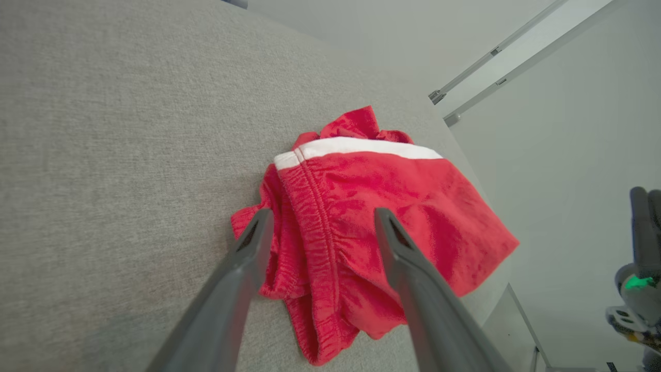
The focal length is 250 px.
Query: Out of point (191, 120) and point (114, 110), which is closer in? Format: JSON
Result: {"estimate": "point (114, 110)"}
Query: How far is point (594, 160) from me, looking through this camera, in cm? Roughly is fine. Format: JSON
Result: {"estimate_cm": 84}
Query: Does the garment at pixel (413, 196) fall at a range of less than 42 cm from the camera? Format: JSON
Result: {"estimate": true}
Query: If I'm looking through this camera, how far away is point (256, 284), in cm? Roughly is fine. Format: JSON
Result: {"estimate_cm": 9}
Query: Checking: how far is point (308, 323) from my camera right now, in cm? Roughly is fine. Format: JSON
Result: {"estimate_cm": 16}
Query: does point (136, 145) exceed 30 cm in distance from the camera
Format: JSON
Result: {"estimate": false}
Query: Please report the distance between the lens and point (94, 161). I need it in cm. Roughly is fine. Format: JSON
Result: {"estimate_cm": 13}
